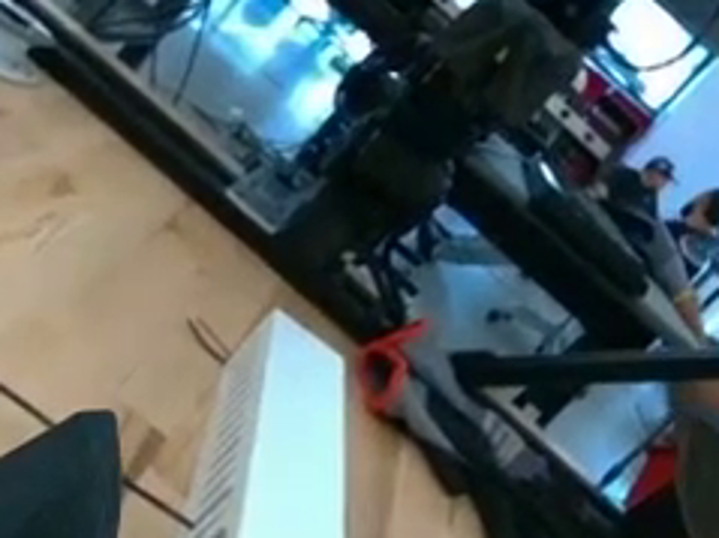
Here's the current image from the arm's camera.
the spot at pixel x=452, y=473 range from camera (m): 0.63
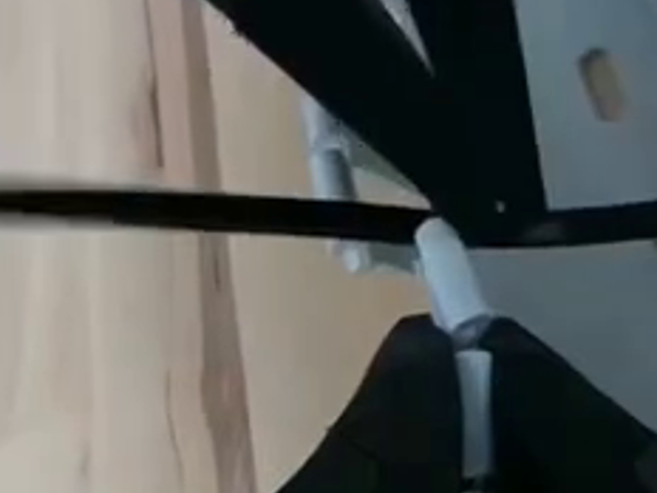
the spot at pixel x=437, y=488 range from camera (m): 0.07
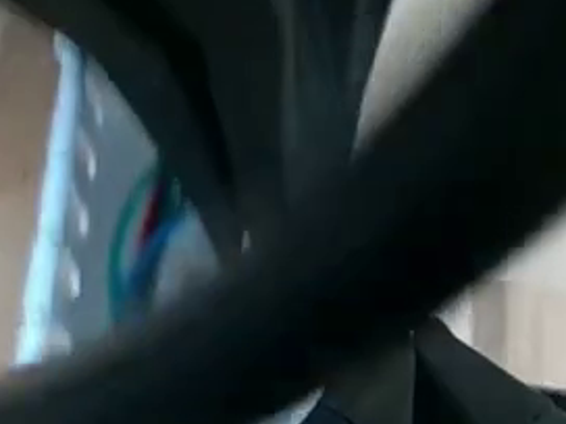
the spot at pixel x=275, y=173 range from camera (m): 0.11
